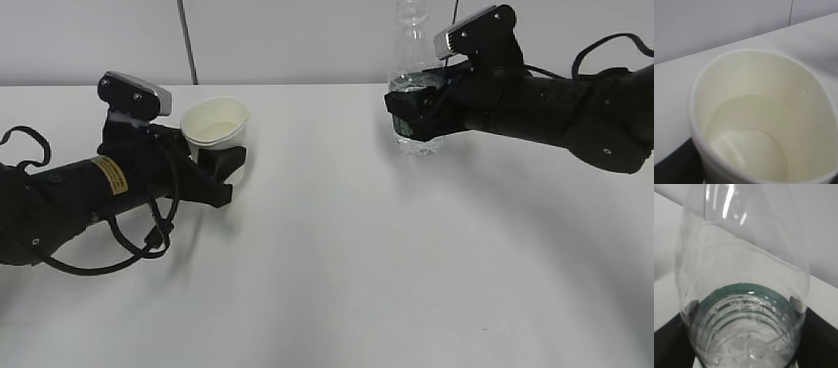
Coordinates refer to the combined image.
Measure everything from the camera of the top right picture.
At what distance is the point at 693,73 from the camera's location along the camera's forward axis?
28.7cm

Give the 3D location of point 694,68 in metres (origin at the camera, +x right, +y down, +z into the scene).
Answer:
(-0.081, -0.037, 0.298)

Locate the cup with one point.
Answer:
(764, 115)

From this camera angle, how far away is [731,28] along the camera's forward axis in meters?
0.368

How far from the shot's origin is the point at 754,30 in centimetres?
40.5

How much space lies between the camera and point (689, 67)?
300 millimetres

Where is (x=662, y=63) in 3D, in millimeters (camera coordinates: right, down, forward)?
(-135, -46, 308)

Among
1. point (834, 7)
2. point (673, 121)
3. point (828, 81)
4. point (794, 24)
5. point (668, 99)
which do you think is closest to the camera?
point (673, 121)

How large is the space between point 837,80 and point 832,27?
22.5 centimetres

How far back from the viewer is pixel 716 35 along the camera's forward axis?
14.07 inches

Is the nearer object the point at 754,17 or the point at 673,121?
the point at 673,121

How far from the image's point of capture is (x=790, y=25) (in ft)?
1.510

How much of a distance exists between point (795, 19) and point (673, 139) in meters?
0.396

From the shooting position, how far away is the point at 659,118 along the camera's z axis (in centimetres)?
21.8

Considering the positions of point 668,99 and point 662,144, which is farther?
point 668,99

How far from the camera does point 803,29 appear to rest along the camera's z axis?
0.429 meters

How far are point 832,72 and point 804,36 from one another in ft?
0.445

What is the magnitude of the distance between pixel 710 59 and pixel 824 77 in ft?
0.611
